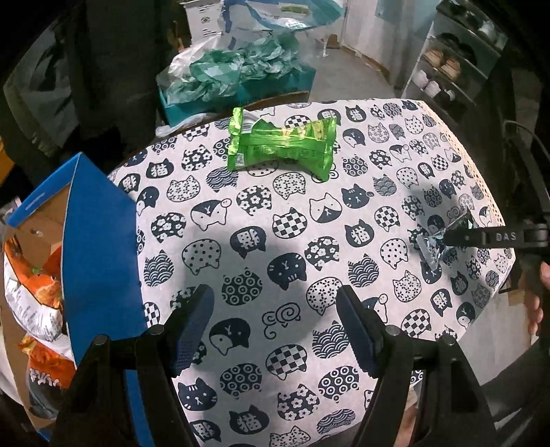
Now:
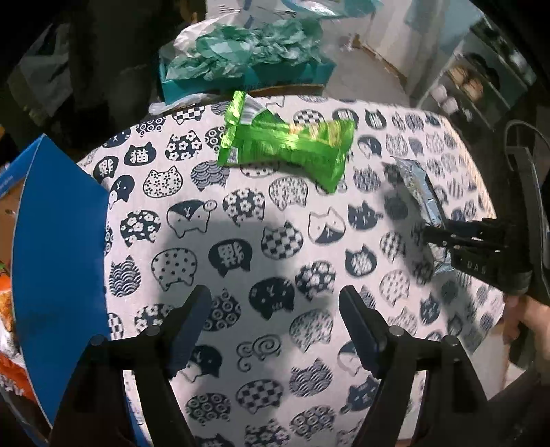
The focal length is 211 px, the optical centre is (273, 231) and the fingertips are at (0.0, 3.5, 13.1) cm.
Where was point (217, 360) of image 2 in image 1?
[245, 331]
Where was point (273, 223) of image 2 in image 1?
[280, 210]
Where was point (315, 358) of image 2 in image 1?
[332, 320]
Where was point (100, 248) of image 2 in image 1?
[133, 249]
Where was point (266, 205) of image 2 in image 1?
[273, 196]
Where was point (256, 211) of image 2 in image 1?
[264, 202]
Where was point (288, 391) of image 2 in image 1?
[313, 354]
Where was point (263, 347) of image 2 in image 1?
[284, 315]
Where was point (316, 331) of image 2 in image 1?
[330, 296]
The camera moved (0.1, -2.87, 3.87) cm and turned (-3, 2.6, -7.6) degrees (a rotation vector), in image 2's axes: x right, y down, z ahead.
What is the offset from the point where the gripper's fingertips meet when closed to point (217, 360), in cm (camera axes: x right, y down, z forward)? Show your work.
Same point in image 1: (245, 331)
Lens distortion: too large to triangulate
Depth ≈ 15.1 cm
Right of the camera ≈ -4.8 cm
Down from the camera ≈ 11.0 cm
Offset = (right, down, depth) - fingertips = (-4.8, 11.0, 15.1) - (0.0, 3.5, 13.1) = (-4.8, 7.5, 2.0) cm
Would the fingertips close on that exact spot? no
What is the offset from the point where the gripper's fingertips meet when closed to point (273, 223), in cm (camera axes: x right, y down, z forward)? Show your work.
Same point in image 1: (280, 210)
Lens distortion: small
Without the rotation = (280, 210) rotated by (3, -2.6, 7.6) degrees = (274, 199)
Disparity in y = 199 - 223 = -24 px
Pixels from centre = 199 - 231 = -32 px
Depth = (focal length · move down - pixels from centre · move ahead) / disparity = (211 · (-2.87) - (-32) · 3.87) / (-24) = (-605.57 - (-123.84)) / (-24) = -481.73 / (-24) = 20.1 cm
Right of the camera = (x - centre x) · depth / focal length = (273 - 273) · 20.1 / 211 = 0.0 cm
Down from the camera = (y - centre y) · depth / focal length = (223 - 231) · 20.1 / 211 = -0.8 cm
Offset = (right, down, depth) - fingertips = (0.0, -0.8, 20.1) - (0.0, 3.5, 13.1) = (0.0, -4.3, 7.0) cm
Would the fingertips close on that exact spot? no
